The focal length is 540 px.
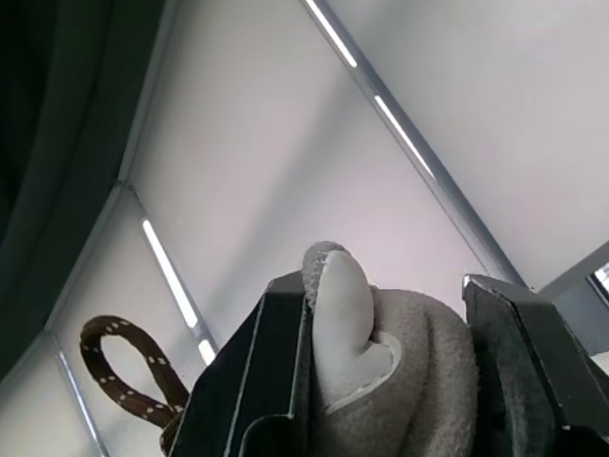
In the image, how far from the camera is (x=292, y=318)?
0.073 meters

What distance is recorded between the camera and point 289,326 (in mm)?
71

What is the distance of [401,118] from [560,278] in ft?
1.586

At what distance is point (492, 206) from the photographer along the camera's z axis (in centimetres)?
105.9

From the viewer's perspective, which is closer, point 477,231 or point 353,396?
point 353,396

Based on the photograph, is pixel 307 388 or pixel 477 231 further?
pixel 477 231

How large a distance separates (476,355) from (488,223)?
3.453ft

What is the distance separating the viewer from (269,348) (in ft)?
0.219

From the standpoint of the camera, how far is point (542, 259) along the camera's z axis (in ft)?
3.259

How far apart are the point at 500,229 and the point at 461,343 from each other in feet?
3.425

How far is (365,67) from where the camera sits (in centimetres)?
122.7

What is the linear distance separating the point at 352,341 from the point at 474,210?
1.084m

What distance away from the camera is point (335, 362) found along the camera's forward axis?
0.225 ft

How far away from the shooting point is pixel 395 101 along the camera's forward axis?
3.905ft

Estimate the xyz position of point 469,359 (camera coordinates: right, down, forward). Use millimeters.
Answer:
(24, 19, 75)

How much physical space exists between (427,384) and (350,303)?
0.015 metres

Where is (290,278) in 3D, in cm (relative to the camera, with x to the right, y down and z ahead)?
(-0.2, 0.8, 8.7)

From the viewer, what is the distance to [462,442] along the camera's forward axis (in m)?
0.066

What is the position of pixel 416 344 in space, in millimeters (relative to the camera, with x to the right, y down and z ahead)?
(16, 16, 73)

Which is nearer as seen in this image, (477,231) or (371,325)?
(371,325)
